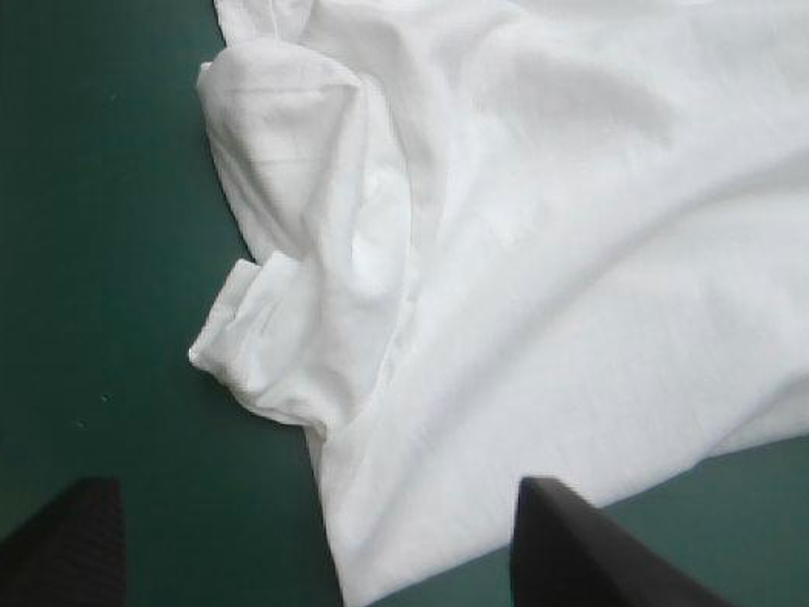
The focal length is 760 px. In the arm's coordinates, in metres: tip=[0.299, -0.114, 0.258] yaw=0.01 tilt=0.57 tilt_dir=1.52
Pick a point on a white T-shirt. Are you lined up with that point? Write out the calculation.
White T-shirt: at (526, 215)
Spot straight below the gripper: (305, 506)
Error right in the image ~ 0.094 m
Error up in the image ~ 0.115 m
Image right, in the arm's axes = (cos(yaw), sin(yaw)) = (cos(0.01), sin(0.01)) = (1.000, 0.010)
Image up, in the arm's axes = (-sin(yaw), cos(yaw)) = (-0.010, 1.000)
Move = error right * image right + error up * image up = 0.094 * (1.000, 0.010) + 0.115 * (-0.010, 1.000) = (0.093, 0.116) m
Target = tip + move = (0.299, -0.114) + (0.093, 0.116) = (0.392, 0.002) m
Distance to move = sqrt(0.093**2 + 0.116**2) = 0.149 m
Lined up (within 0.02 m)? 0.149 >= 0.02, so no
